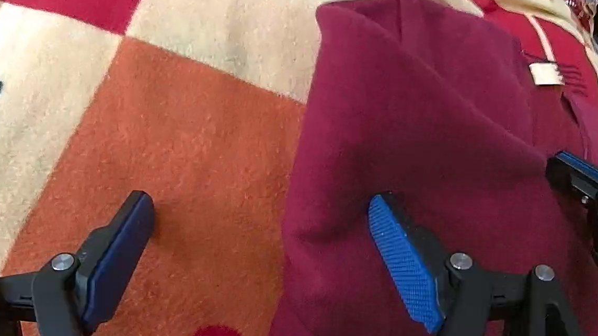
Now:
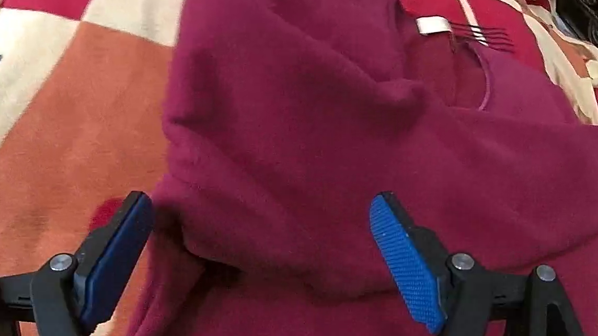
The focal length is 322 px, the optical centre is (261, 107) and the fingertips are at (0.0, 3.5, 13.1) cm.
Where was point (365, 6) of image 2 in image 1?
[501, 51]
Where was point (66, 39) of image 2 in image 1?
[104, 64]
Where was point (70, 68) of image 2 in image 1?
[115, 115]
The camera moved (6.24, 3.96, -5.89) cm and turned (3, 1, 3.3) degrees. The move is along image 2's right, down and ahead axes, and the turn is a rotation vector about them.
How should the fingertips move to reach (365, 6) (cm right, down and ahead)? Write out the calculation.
In image 1: (501, 51)
Lens distortion: too large to triangulate
Depth ≈ 21.2 cm
Right of the camera ≈ 7.4 cm
Down from the camera ≈ -7.2 cm
From the fingertips = (right, down, depth) - fingertips = (7.4, -7.2, 21.2) - (0.0, 3.5, 13.1) = (7.4, -10.7, 8.1) cm
If I closed now, would that point be between the fingertips? no
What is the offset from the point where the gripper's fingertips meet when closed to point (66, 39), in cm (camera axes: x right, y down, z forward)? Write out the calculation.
In image 1: (104, 64)
Lens distortion: too large to triangulate
Depth ≈ 19.5 cm
Right of the camera ≈ -13.9 cm
Down from the camera ≈ -4.8 cm
From the fingertips = (right, down, depth) - fingertips = (-13.9, -4.8, 19.5) - (0.0, 3.5, 13.1) = (-13.9, -8.3, 6.4) cm
If I closed now, would that point be between the fingertips? no
